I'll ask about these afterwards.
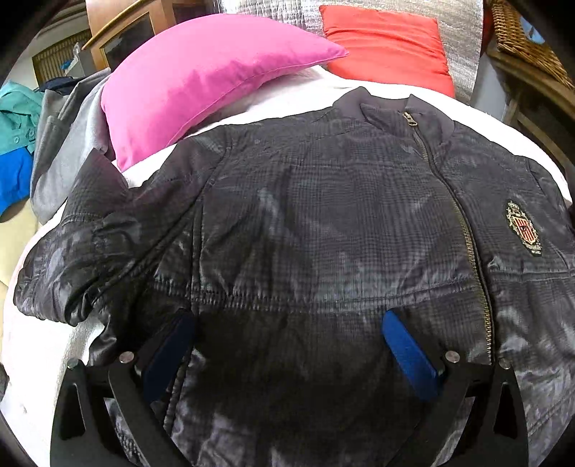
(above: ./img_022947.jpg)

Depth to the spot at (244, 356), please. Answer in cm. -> ~9.8cm
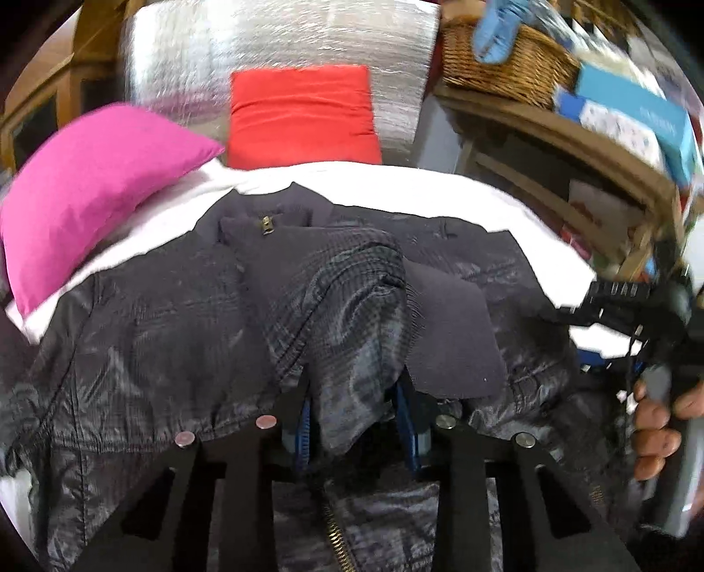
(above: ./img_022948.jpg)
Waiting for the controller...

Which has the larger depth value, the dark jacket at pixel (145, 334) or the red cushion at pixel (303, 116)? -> The red cushion
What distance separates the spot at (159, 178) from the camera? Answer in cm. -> ~26.2cm
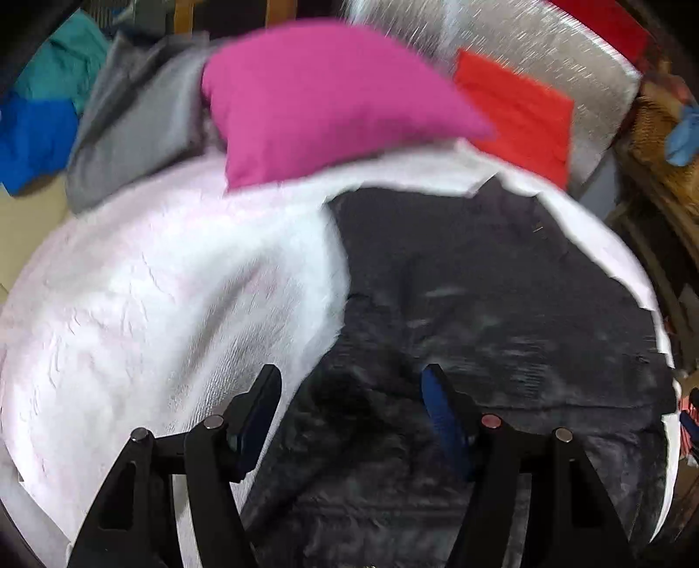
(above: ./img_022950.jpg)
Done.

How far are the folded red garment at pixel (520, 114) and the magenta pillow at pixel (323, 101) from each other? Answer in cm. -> ~60.7cm
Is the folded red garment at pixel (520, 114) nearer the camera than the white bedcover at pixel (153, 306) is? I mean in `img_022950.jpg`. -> Nope
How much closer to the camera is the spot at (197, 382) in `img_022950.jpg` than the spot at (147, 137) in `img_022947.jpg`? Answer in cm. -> 6.9cm
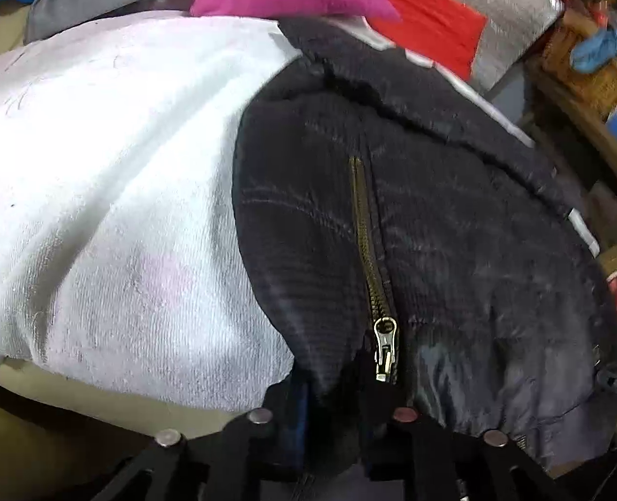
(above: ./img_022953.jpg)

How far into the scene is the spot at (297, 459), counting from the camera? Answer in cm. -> ~6.3cm
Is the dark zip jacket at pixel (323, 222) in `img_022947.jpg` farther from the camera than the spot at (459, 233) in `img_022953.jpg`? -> Nope
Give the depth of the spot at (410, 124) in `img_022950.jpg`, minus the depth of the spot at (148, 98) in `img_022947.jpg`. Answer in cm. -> 7.5cm
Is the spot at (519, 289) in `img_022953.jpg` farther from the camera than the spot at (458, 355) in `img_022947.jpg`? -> Yep
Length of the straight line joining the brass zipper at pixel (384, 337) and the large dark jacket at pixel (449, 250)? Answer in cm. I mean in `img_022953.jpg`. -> ~9.7cm
